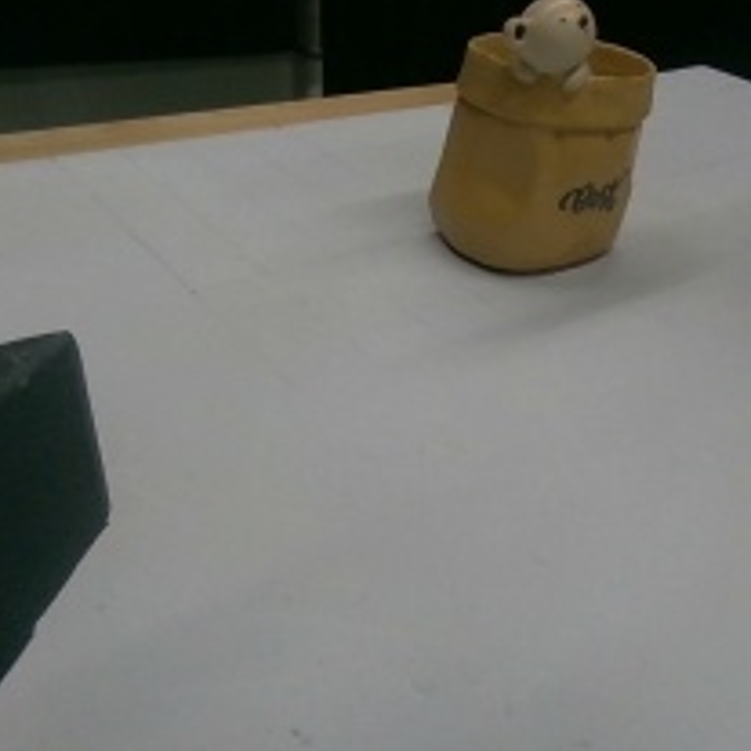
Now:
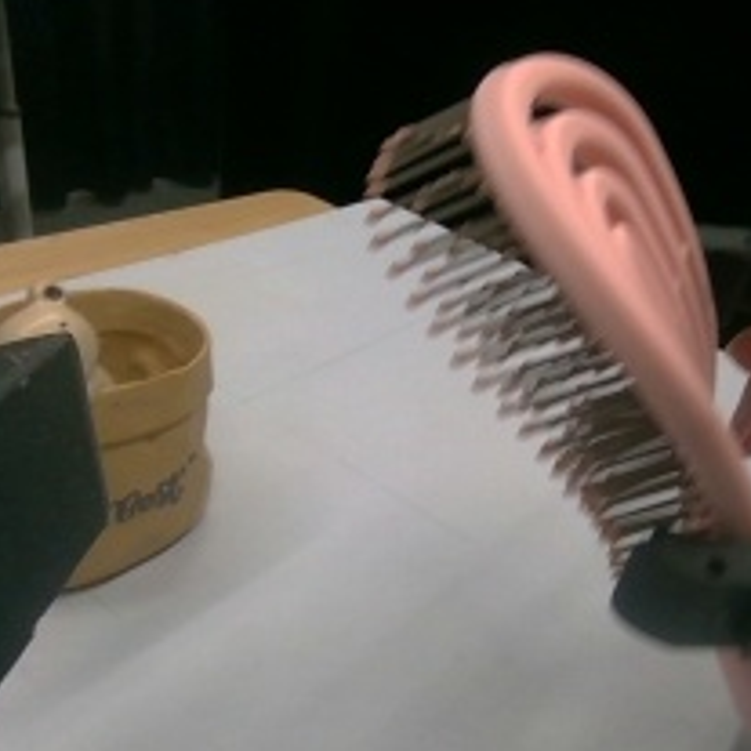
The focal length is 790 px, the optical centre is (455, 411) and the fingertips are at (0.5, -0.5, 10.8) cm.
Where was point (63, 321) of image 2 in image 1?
[575, 5]
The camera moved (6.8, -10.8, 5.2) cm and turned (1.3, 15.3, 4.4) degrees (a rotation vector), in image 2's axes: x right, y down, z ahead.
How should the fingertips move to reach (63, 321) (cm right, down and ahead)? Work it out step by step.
Same point in image 1: (575, 5)
Lens distortion: small
Corrected for the turn = (575, 5) rotated by (-1.3, -15.3, -4.4) degrees = (332, 27)
Shift in y = 27 − 321 = -294 px
Pixels from centre = 27 − 411 = -384 px
Depth = (focal length × move down − pixels from centre × move ahead) / shift = (790 × (-10.8) − (-384) × 5.2) / (-294) = (-8532 − (-1996.8)) / (-294) = -6535.2 / (-294) = 22.2 cm
Right of the camera = (x − centre x) × depth / focal length = (63 − 455) × 22.2 / 790 = -11.0 cm
Down from the camera = (y − centre y) × depth / focal length = (321 − 411) × 22.2 / 790 = -2.5 cm
Offset = (right, down, depth) − fingertips = (-11.0, -2.5, 22.2) − (0.5, -0.5, 10.8) = (-11.5, -2.0, 11.4) cm
Between the fingers? no
